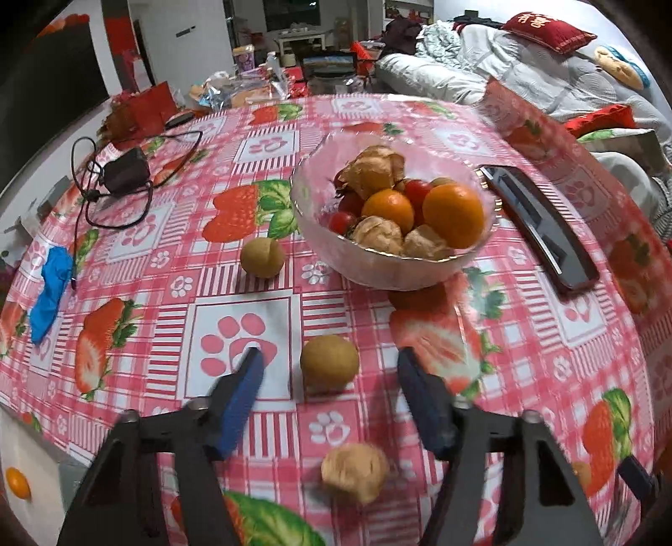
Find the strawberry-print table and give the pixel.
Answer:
(546, 370)

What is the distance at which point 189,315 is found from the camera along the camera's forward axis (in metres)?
0.148

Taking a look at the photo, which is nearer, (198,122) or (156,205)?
(156,205)

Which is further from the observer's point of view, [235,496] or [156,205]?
[156,205]

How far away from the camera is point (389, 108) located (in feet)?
1.064

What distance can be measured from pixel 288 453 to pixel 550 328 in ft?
0.592

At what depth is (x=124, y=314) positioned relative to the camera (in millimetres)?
150

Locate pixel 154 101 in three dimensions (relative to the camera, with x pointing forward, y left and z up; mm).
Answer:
(1473, 1598, 1690)

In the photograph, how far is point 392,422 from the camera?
0.110 meters

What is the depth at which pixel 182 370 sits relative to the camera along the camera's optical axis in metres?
0.128

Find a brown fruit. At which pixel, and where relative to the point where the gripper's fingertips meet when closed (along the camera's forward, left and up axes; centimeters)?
[329,363], offset (-2.3, 0.0, 0.2)

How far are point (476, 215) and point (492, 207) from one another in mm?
27

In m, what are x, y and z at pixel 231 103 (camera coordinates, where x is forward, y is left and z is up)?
(0.551, 0.275, 0.515)

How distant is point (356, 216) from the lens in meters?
0.158

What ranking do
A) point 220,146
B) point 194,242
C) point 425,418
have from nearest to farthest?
point 425,418 < point 194,242 < point 220,146

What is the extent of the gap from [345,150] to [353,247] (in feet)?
0.298

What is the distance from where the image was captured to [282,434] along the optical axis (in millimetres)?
110

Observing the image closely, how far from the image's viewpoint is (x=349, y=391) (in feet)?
0.395

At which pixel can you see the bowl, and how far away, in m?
(318, 227), 0.115 m

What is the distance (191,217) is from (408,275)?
18.8 centimetres
